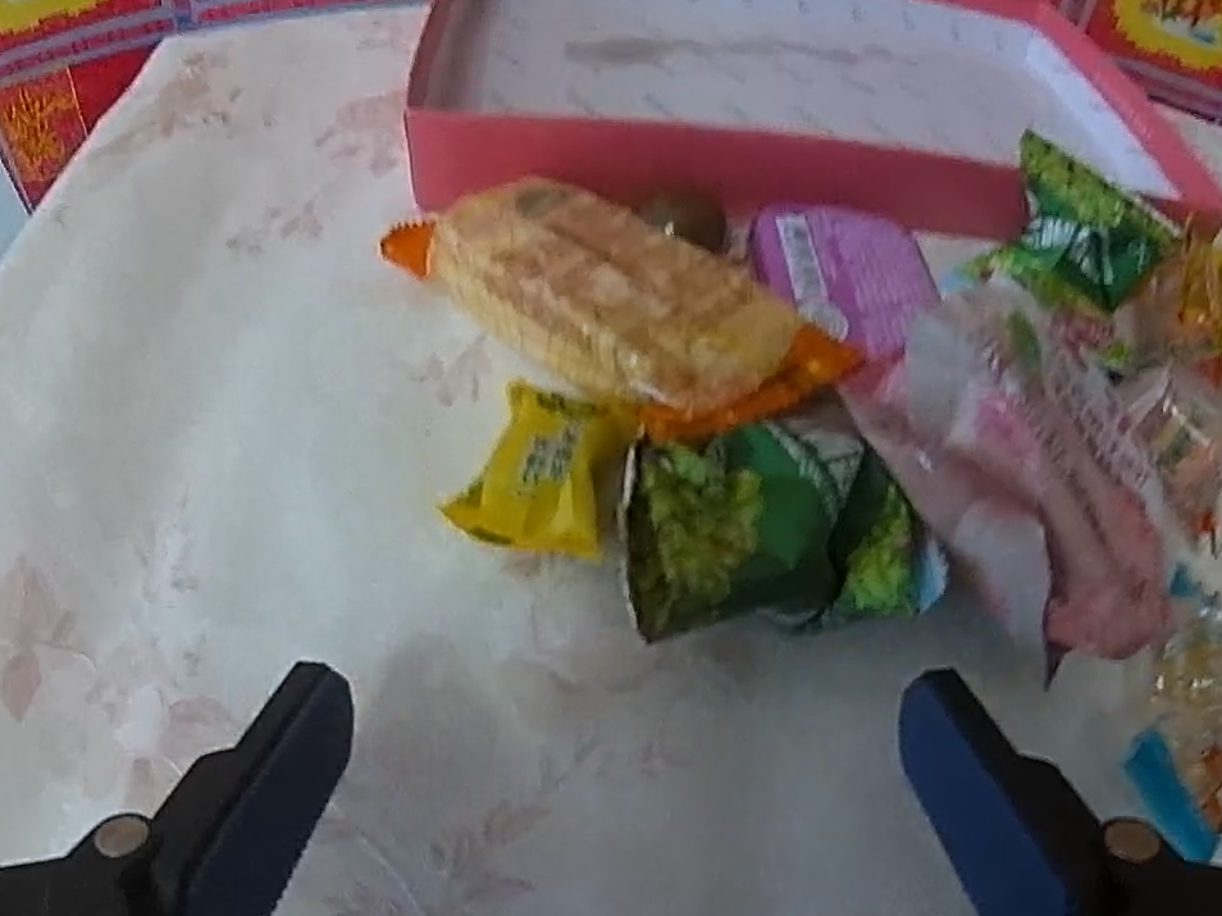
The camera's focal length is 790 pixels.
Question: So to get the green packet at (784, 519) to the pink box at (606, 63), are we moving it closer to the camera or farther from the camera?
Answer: farther

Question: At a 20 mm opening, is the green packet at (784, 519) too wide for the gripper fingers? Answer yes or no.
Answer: Yes.

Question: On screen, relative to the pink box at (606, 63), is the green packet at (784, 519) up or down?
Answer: down

